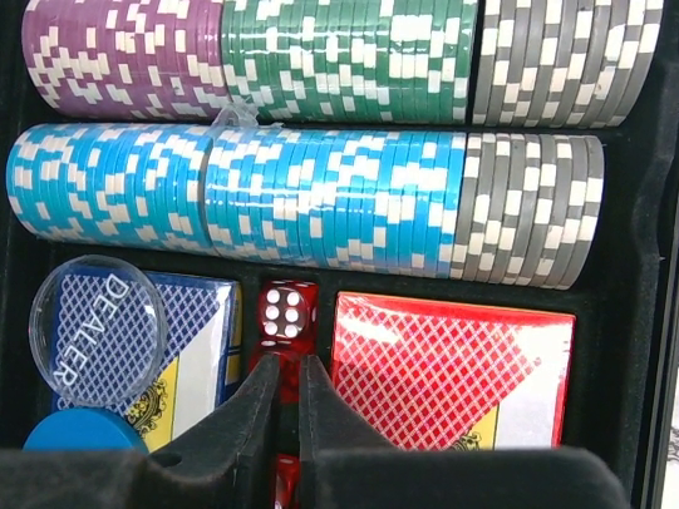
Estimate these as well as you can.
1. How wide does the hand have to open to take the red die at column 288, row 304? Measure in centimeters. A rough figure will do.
2 centimeters
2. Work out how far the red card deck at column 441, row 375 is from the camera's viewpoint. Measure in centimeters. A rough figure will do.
14 centimeters
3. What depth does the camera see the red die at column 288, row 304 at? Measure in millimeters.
151 millimeters
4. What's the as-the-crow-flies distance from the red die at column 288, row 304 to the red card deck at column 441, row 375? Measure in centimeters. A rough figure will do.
5 centimeters
